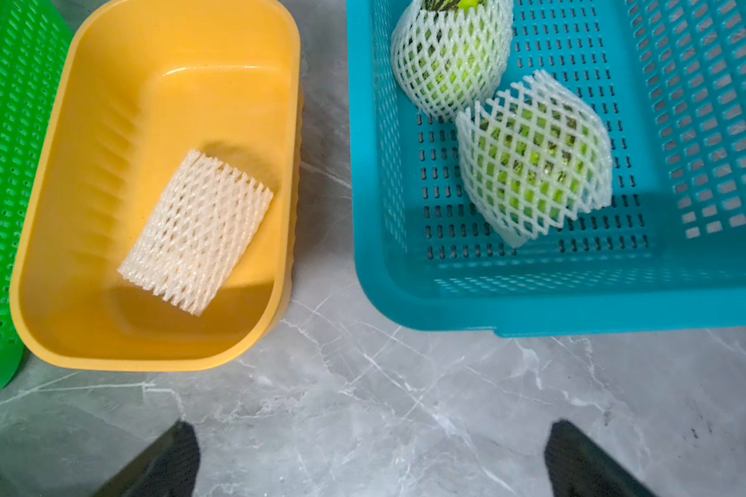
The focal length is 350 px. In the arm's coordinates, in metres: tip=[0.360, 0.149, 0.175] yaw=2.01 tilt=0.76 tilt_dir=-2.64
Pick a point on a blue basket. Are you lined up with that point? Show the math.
Blue basket: pixel (689, 28)
Where the gripper would land if lowered vertically: (378, 386)
Offset right in the image ≈ 0.225 m
Offset up in the image ≈ 0.231 m
Image right, in the arm's axes = (cos(yaw), sin(yaw)) = (cos(2.01), sin(2.01)) = (-0.425, 0.905)
Image up, in the arm's axes = (-sin(yaw), cos(yaw)) = (-0.905, -0.425)
Move = offset right · image right + offset up · image up = 0.225 · (-0.425, 0.905) + 0.231 · (-0.905, -0.425) = (-0.305, 0.105) m
Goal = tip + move = (0.360, 0.149) + (-0.305, 0.105) = (0.055, 0.254) m
Length of the move = √((-0.305)² + 0.105²) = 0.323 m
Lined up (within 0.02 m)? 0.323 ≥ 0.02, so no
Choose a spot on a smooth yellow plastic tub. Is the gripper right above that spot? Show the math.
Smooth yellow plastic tub: pixel (182, 68)
Where the gripper would land if lowered vertically: (378, 386)
Offset right in the image ≈ -0.169 m
Offset up in the image ≈ 0.242 m
Image right, in the arm's axes = (cos(yaw), sin(yaw)) = (cos(2.01), sin(2.01)) = (-0.425, 0.905)
Image up, in the arm's axes = (-sin(yaw), cos(yaw)) = (-0.905, -0.425)
Move = offset right · image right + offset up · image up = -0.169 · (-0.425, 0.905) + 0.242 · (-0.905, -0.425) = (-0.147, -0.256) m
Goal = tip + move = (0.360, 0.149) + (-0.147, -0.256) = (0.213, -0.107) m
Length of the move = √((-0.147)² + (-0.256)²) = 0.295 m
Lined up (within 0.02 m)? 0.295 ≥ 0.02, so no
